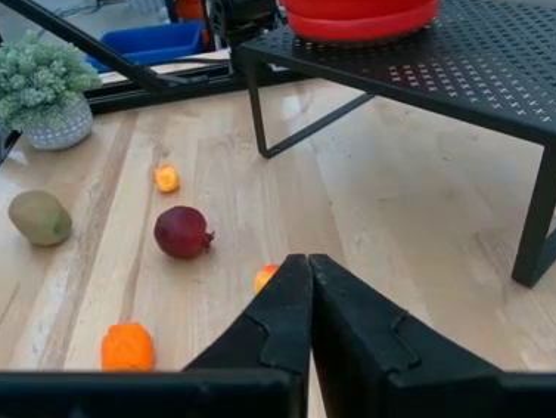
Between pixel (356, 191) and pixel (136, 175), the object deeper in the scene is pixel (136, 175).
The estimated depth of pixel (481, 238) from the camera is 41.8 centimetres.
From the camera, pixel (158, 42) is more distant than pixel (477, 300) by 216.7 centimetres.
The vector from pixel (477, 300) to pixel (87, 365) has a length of 30.2 centimetres.
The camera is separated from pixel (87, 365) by 36.4 centimetres.
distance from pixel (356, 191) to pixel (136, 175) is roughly 26.5 centimetres
